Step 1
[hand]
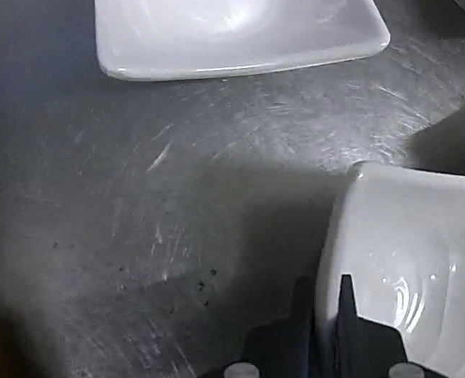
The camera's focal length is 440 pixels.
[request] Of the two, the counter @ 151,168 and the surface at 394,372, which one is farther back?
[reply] counter @ 151,168
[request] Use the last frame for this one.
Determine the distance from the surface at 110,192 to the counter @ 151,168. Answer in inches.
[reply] 0.7
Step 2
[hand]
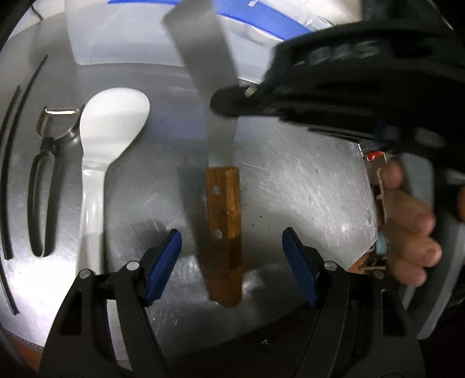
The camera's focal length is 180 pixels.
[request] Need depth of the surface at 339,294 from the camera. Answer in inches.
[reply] 2.1
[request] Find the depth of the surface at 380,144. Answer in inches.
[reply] 2.5
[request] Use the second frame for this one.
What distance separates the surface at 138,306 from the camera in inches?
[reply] 2.3
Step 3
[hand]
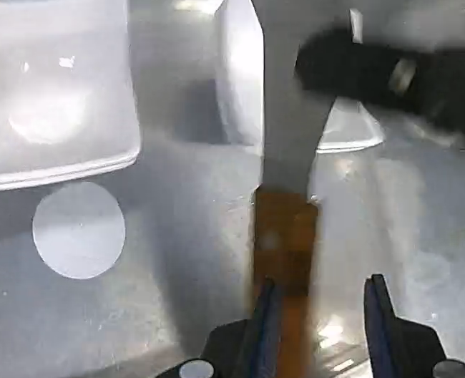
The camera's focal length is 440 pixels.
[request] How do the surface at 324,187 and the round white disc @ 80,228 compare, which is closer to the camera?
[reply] round white disc @ 80,228
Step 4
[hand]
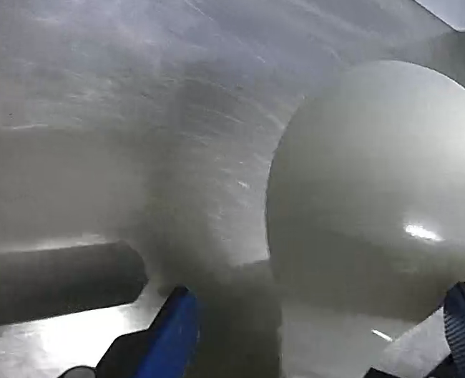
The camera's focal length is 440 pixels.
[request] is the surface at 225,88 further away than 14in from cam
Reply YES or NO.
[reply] NO
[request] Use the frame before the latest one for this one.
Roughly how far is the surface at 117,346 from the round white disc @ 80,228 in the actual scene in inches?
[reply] 2.5
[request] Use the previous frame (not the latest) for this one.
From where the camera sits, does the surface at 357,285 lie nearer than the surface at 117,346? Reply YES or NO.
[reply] NO
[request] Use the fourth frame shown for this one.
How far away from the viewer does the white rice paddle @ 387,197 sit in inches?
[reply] 5.3
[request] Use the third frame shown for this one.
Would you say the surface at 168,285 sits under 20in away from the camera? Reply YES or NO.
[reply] YES
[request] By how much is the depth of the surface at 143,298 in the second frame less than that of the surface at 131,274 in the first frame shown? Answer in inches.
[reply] 3.5
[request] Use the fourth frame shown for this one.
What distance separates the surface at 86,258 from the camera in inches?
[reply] 5.0
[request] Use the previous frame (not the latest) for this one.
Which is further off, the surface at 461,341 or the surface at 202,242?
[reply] surface at 461,341
